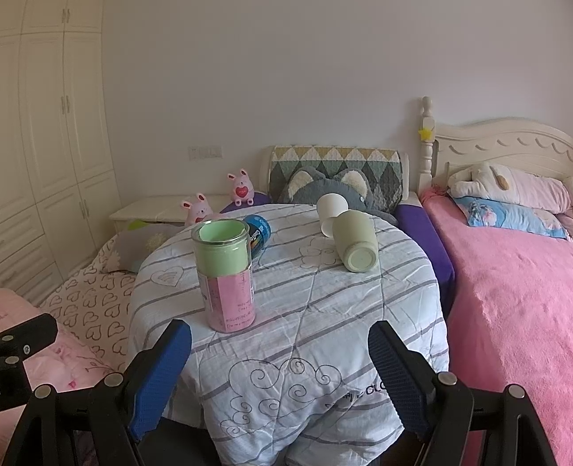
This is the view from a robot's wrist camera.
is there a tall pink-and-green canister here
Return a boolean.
true
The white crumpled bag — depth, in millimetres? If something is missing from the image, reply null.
null
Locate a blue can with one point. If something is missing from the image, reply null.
258,233
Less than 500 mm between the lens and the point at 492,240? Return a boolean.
false
